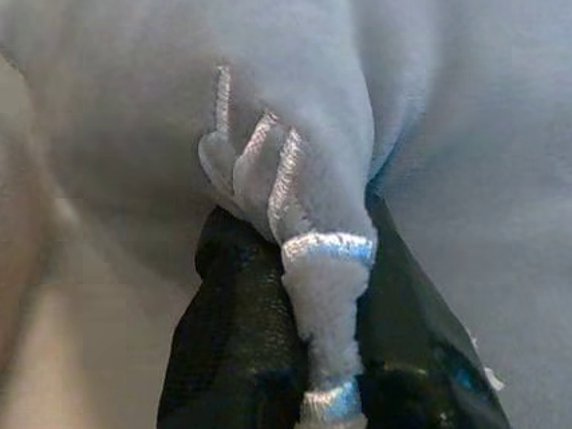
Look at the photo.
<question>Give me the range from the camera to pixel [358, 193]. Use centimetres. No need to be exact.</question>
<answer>About 7 cm.</answer>
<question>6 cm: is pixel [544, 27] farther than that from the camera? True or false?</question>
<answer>True.</answer>
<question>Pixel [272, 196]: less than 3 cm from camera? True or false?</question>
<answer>False.</answer>
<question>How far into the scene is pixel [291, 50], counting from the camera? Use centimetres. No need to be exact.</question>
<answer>About 7 cm.</answer>
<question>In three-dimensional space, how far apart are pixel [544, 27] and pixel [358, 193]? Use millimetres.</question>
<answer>About 75 mm.</answer>
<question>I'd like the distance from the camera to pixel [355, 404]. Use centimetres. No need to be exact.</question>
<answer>About 6 cm.</answer>
